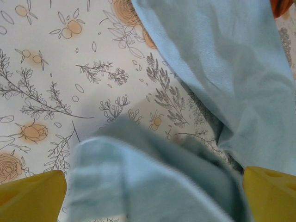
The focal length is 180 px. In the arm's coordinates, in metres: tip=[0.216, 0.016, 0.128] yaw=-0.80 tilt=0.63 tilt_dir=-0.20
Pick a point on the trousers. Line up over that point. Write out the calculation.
Trousers: pixel (231, 69)
Going straight down, the gripper lands at: (99, 136)
Gap right in the image ~ 0.220 m
Gap up in the image ~ 0.077 m
Image right, in the arm's axes = (cos(yaw), sin(yaw)) = (cos(-0.80), sin(-0.80)) = (0.697, -0.717)
Image up, in the arm's axes = (-sin(yaw), cos(yaw)) = (0.717, 0.697)
Move = gap right * image right + gap up * image up = 0.220 * (0.697, -0.717) + 0.077 * (0.717, 0.697) = (0.209, -0.104) m
Target = tip + move = (0.216, 0.016) + (0.209, -0.104) = (0.425, -0.088) m
Length of the move = sqrt(0.209**2 + (-0.104)**2) = 0.233 m
Lined up to begin with (within 0.02 m)? 0.233 >= 0.02, so no
